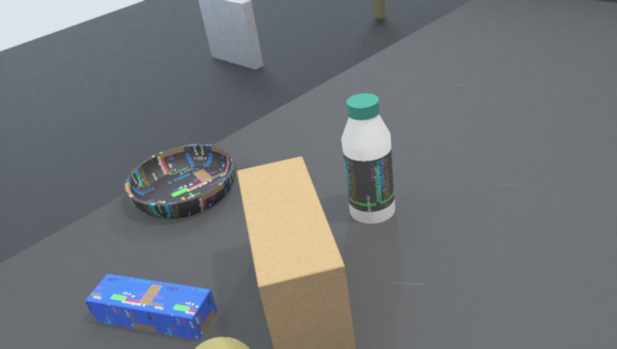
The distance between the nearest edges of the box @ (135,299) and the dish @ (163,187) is 11 centimeters.
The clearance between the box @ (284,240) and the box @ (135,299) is 4 centimeters.
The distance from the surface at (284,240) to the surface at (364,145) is 15 centimeters.
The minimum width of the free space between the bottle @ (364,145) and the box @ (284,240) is 5 centimeters.
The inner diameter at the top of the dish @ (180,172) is 12 centimeters.
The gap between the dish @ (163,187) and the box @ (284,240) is 9 centimeters.
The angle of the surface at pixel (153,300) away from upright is 90°.
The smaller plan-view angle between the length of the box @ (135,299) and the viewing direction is 67°.
